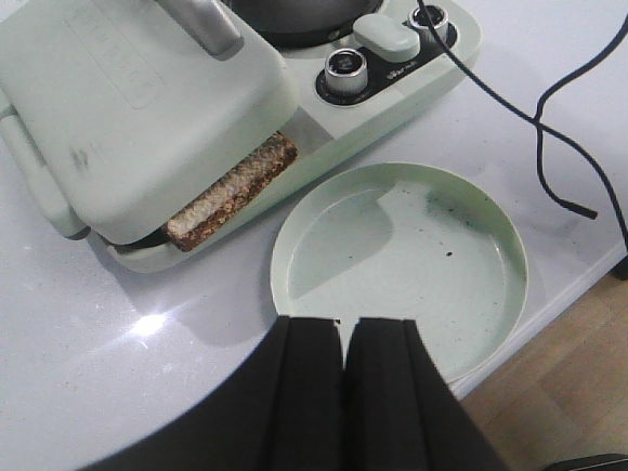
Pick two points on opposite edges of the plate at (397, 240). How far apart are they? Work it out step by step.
True size ≈ 18.3 cm
Edges: (287, 219), (523, 304)
Apparent size = √((523 − 287)² + (304 − 219)²) = 251 px
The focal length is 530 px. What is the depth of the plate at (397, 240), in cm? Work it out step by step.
Depth = focal length × true size ÷ apparent size = 530 × 18.3 ÷ 251 = 38.6 cm
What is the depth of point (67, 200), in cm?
33.9
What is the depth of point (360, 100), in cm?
41.4
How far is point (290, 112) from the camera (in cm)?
35.4
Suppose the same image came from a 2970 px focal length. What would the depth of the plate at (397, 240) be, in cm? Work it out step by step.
Depth = focal length × true size ÷ apparent size = 2970 × 18.3 ÷ 251 = 216.5 cm
